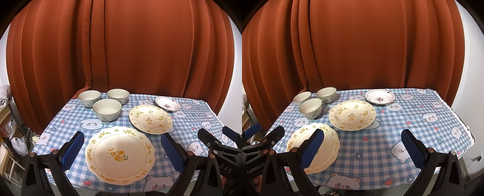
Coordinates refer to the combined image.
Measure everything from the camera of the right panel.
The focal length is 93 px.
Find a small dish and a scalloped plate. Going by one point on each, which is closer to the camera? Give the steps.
Small dish: pixel (380, 98), depth ≈ 55.3 cm
Scalloped plate: pixel (329, 138), depth ≈ 30.7 cm
Compare the depths: 30.7 < 55.3
Closer to the camera: scalloped plate
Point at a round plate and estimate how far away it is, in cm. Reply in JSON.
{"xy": [352, 114], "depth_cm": 43.3}
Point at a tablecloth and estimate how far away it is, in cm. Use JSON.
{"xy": [423, 120], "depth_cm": 38.0}
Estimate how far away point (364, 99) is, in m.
0.561
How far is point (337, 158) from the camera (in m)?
0.256
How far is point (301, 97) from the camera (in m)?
0.513
